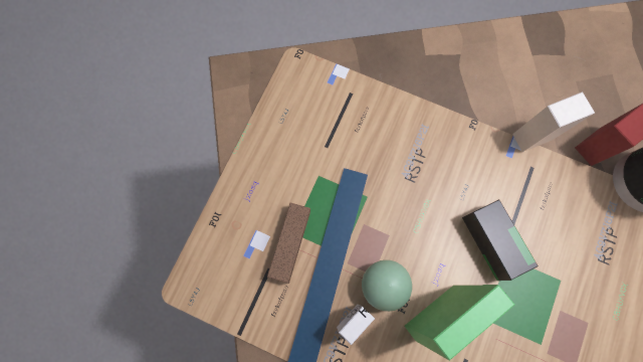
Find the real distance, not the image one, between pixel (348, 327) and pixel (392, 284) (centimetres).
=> 5 centimetres.
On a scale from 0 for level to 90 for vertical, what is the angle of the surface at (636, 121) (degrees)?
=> 0°.
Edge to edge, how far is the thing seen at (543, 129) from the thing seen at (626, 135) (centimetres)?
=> 2 centimetres.
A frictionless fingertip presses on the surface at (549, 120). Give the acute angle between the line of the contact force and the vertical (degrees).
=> 89°.
